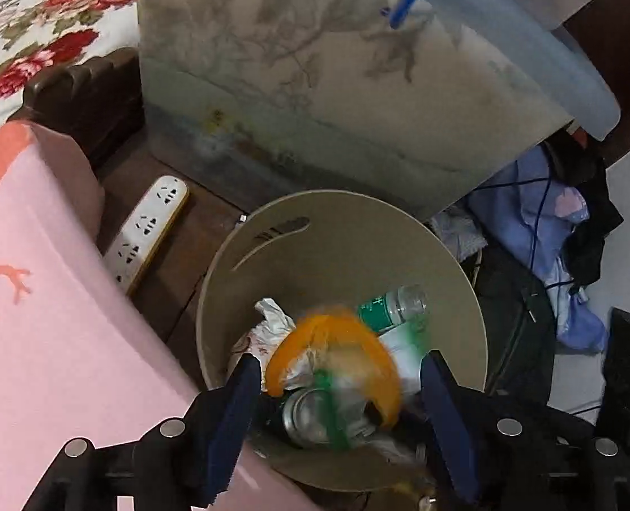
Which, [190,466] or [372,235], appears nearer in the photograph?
[190,466]

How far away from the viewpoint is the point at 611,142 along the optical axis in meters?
0.70

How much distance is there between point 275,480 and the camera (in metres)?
0.14

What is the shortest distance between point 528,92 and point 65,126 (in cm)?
45.8

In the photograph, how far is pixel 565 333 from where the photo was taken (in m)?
0.60

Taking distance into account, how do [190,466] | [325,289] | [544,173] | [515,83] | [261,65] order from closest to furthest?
[190,466]
[515,83]
[261,65]
[325,289]
[544,173]

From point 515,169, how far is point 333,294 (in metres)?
0.39

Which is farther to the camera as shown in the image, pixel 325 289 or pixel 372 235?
pixel 325 289

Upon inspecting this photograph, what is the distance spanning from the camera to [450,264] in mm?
270

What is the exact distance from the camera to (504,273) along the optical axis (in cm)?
55.6

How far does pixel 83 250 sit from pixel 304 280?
0.622ft

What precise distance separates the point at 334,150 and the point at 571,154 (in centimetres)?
47.4

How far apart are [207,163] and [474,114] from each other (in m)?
0.31

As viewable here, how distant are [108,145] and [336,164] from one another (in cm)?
34.4

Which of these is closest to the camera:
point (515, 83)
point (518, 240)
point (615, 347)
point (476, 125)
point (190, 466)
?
point (190, 466)

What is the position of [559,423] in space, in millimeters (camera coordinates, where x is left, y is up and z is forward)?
(-129, -88, 135)

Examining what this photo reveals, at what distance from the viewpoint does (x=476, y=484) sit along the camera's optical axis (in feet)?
0.18

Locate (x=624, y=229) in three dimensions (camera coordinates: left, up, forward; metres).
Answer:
(-0.769, 0.082, 0.612)

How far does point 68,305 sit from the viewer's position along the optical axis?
0.499 feet

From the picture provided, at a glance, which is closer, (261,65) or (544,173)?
(261,65)

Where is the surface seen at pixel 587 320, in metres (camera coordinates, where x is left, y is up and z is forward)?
(-0.593, -0.134, 0.578)

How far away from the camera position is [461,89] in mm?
210

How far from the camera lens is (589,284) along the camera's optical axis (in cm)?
60.9
